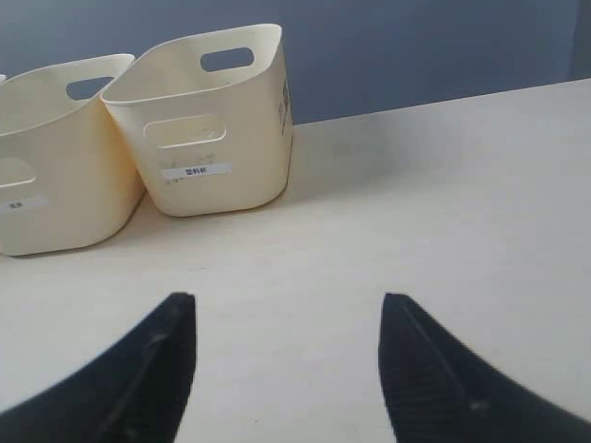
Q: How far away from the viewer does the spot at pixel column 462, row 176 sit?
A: The camera is separated from the spot at pixel column 462, row 176 by 49.2 cm.
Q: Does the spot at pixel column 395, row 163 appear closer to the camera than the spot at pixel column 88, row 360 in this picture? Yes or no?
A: No.
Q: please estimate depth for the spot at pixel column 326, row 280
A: The range from the camera to the spot at pixel column 326, row 280 is 39.9 cm.
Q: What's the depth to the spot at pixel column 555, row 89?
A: From the viewpoint of this photo, the spot at pixel column 555, row 89 is 61.7 cm away.
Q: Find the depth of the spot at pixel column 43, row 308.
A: Seen from the camera, the spot at pixel column 43, row 308 lies at a depth of 43.7 cm.
